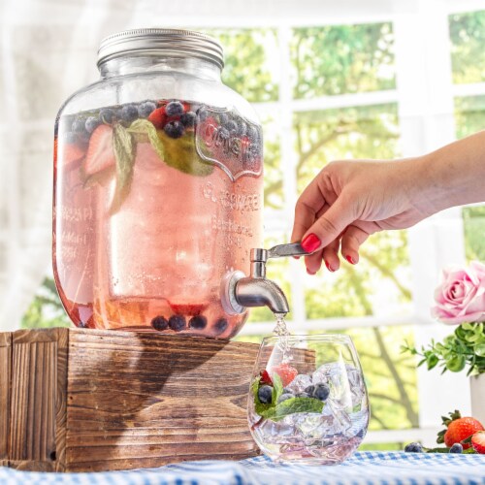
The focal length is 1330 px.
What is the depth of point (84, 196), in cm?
117.5
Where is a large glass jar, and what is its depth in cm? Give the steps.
Location: (154, 186)
Edges: (145, 329), (166, 29)
Size in pixels = sqrt((166 - 145)**2 + (329 - 29)**2) = 301 px
Actual size ~ 26.4 cm
Distance from the camera = focal length * actual size / size in pixels = 1330 * 26.4 / 301 = 116.7 cm
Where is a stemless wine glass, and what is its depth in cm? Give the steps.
Location: (307, 399)
Edges: (304, 336), (313, 464)
Size in pixels = sqrt((313 - 304)**2 + (464 - 336)**2) = 128 px
Actual size ~ 10.4 cm
Distance from the camera = focal length * actual size / size in pixels = 1330 * 10.4 / 128 = 108.1 cm
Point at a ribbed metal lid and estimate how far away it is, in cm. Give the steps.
Location: (162, 45)
Edges: (101, 43), (221, 47)
Size in pixels = sqrt((221 - 101)**2 + (47 - 43)**2) = 120 px
Actual size ~ 11.0 cm
Distance from the camera = focal length * actual size / size in pixels = 1330 * 11.0 / 120 = 121.9 cm
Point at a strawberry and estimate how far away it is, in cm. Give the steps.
Location: (100, 150)
Edges: (94, 173), (106, 125)
Size in pixels = sqrt((106 - 94)**2 + (173 - 125)**2) = 49 px
Actual size ~ 4.3 cm
Distance from the camera = focal length * actual size / size in pixels = 1330 * 4.3 / 49 = 116.7 cm
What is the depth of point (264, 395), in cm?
107.5
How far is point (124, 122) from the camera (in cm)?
115.7
